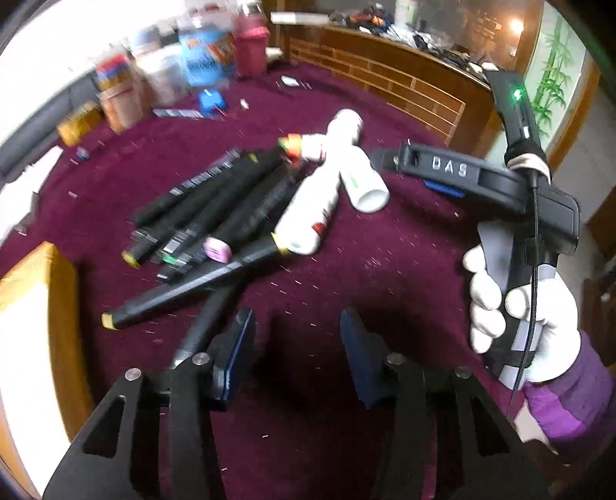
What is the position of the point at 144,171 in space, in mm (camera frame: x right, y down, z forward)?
(-182, -97, 231)

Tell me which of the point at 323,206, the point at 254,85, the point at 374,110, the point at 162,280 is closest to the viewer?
the point at 162,280

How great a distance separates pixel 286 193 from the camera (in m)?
0.19

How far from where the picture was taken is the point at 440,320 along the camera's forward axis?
0.16m

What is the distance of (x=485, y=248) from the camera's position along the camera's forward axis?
129mm

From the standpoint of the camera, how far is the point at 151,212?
0.17 meters

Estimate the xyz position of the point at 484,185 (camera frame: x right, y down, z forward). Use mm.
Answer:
(106, -38, 99)

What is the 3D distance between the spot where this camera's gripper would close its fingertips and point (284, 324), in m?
0.03

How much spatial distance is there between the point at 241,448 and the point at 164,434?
5.5 centimetres

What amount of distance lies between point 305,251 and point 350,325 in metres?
0.08

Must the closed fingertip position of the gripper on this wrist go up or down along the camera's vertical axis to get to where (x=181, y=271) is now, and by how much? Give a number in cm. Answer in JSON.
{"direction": "up", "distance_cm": 2.2}

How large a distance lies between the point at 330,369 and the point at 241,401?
0.06 meters

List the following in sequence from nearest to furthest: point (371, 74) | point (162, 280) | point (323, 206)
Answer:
point (162, 280) < point (323, 206) < point (371, 74)

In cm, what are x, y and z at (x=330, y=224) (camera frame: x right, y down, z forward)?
(2.8, -2.4, 19.9)

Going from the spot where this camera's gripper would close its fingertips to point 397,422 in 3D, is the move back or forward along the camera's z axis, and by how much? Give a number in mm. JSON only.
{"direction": "back", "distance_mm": 85}

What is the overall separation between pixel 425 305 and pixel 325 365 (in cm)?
9.2

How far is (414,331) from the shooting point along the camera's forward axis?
0.501 ft

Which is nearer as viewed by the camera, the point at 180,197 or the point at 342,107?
the point at 180,197

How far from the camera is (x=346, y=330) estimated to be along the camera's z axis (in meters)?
0.10

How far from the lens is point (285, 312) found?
0.16m

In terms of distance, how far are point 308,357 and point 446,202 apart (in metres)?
0.22

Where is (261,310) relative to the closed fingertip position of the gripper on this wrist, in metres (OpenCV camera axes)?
(-0.023, 0.005, 0.027)

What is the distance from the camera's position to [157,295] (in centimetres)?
14.1

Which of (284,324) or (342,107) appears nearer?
(284,324)

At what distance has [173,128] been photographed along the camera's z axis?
11.14 inches

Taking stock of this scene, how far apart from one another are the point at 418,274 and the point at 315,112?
270mm
